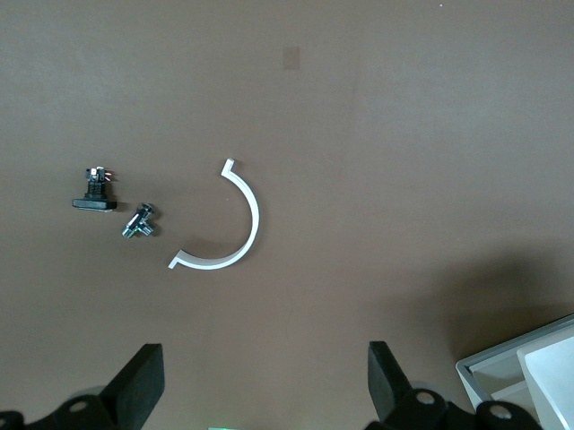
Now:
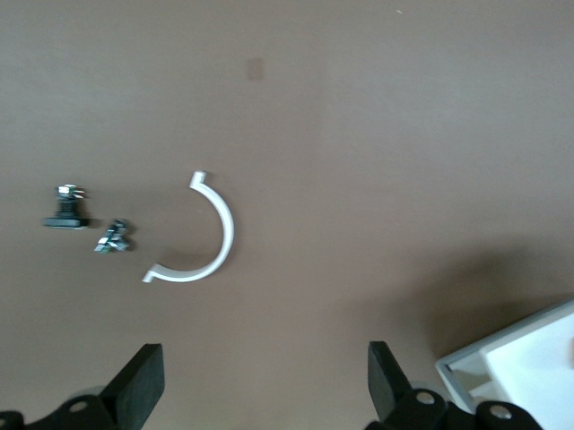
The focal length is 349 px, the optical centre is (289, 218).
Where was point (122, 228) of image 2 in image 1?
[149, 213]
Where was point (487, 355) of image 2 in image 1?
[525, 357]
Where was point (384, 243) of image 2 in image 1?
[410, 240]
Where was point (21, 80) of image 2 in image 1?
[58, 60]
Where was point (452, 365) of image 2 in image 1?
[472, 367]
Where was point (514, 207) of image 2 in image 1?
[545, 210]
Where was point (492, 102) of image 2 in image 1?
[530, 102]
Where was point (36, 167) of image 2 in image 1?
[67, 147]
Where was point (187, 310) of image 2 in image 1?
[209, 298]
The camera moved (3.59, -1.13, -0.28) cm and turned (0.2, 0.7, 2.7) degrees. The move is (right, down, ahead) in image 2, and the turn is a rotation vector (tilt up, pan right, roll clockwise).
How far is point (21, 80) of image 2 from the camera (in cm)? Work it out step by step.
In image 1: (58, 60)
Lens distortion: small
With the camera's turn undone = (58, 60) rotated by (-0.2, -0.7, -2.7) degrees = (45, 71)
Disparity in x = 45 - 21 = 24 px
Pixels from centre = 45 - 289 = -244 px
Depth = (focal length * move right - pixels from centre * move ahead) / disparity = (349 * 3.59 - (-244) * (-0.28)) / 24 = (1252.91 - 68.32) / 24 = 1184.59 / 24 = 49.4 cm
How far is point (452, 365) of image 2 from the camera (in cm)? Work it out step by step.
In image 1: (472, 367)
Lens distortion: small
With the camera's turn undone = (472, 367) rotated by (-0.2, -0.7, -2.7) degrees = (474, 359)
Disparity in x = 474 - 452 = 22 px
Pixels from centre = 474 - 289 = 185 px
Depth = (focal length * move right - pixels from centre * move ahead) / disparity = (349 * 3.59 - 185 * (-0.28)) / 22 = (1252.91 - (-51.8)) / 22 = 1304.71 / 22 = 59.3 cm
